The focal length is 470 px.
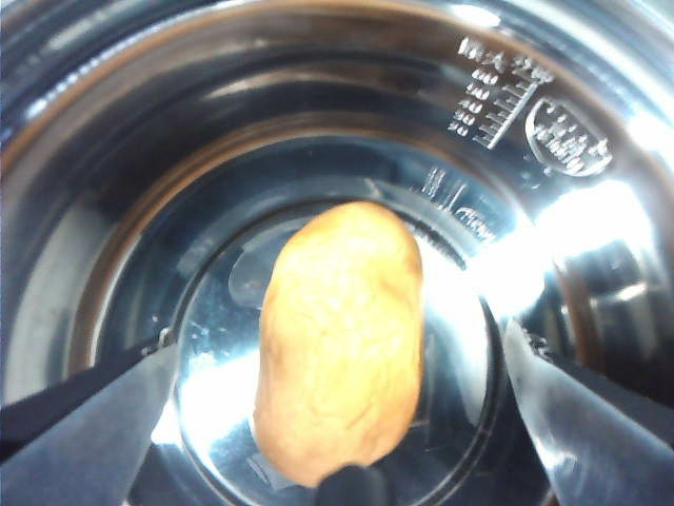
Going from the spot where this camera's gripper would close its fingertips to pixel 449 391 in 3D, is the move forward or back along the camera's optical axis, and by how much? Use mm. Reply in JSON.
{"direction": "forward", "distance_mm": 60}

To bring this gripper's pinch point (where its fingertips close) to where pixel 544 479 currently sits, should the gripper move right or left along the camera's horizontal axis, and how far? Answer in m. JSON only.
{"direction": "right", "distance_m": 0.045}

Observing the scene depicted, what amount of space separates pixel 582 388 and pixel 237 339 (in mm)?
139

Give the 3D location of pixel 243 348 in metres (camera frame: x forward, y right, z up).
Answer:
(0.199, -0.043, -0.041)

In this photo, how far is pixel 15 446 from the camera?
0.224ft

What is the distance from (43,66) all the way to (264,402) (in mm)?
100

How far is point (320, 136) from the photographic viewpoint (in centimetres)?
18.3

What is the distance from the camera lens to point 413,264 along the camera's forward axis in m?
0.144

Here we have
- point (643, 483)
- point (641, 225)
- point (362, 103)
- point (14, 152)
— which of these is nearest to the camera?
point (643, 483)

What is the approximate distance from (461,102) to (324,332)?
0.088 meters

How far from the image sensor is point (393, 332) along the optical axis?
0.129 metres

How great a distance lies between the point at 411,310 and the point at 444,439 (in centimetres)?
8.1

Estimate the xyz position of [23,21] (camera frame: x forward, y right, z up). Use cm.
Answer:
(10.1, -6.9, 4.9)

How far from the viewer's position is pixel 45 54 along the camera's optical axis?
108mm

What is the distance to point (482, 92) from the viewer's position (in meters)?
0.150

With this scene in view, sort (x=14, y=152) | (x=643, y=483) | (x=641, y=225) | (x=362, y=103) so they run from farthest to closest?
(x=362, y=103)
(x=641, y=225)
(x=14, y=152)
(x=643, y=483)

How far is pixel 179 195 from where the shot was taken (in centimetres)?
17.7

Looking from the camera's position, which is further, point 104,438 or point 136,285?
point 136,285

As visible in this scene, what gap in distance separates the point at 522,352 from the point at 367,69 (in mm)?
98

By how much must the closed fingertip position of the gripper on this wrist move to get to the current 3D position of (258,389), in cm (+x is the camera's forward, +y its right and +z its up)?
(0.5, -2.5, -1.4)

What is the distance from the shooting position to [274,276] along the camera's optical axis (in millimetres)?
143

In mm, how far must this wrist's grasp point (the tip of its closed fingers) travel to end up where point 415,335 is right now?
20

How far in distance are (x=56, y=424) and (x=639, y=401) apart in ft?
0.350

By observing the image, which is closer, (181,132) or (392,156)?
(181,132)

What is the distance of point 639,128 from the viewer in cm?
13.3

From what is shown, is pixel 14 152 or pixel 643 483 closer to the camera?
pixel 643 483

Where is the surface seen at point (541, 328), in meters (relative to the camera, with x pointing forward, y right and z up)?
(0.180, 0.074, -0.029)
